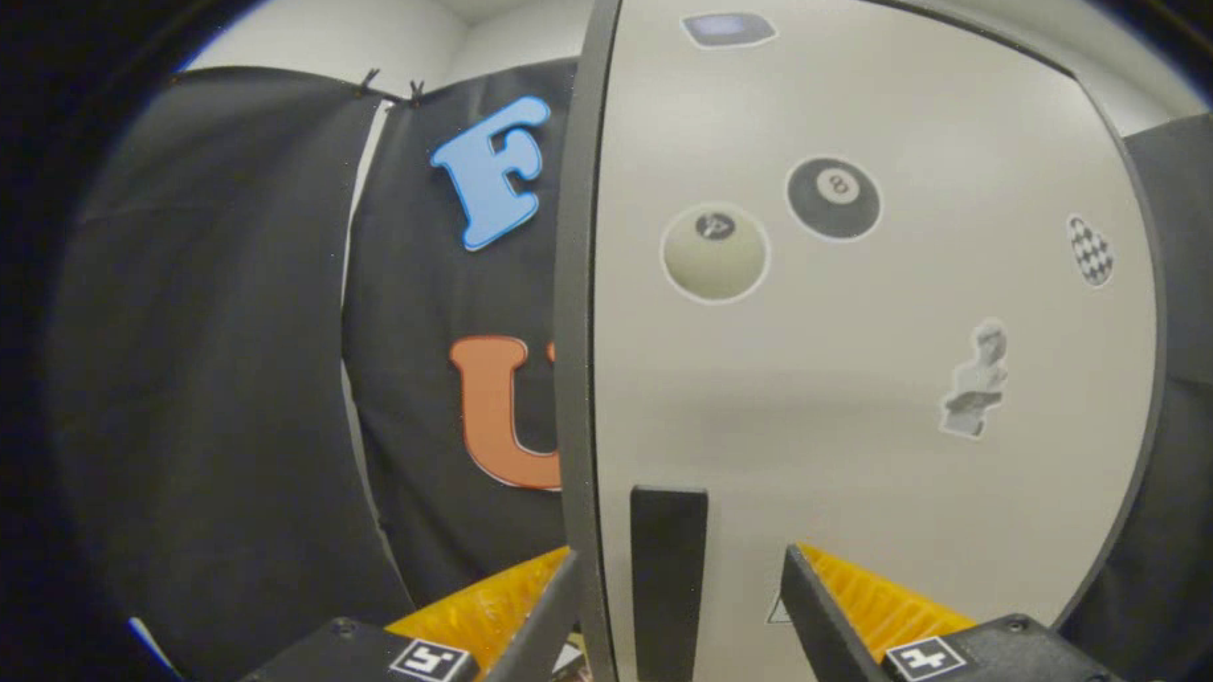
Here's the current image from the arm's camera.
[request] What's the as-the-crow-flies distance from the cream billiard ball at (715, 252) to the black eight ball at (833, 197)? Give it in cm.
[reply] Estimated: 6.7 cm.
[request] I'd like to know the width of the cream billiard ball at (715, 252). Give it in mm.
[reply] Somewhere near 50 mm.
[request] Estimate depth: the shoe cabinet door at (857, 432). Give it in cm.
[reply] About 19.5 cm from the camera.
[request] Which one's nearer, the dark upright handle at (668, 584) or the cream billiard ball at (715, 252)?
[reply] The closer one is the cream billiard ball.
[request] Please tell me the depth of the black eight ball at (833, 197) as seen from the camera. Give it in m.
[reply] Close to 0.175 m.
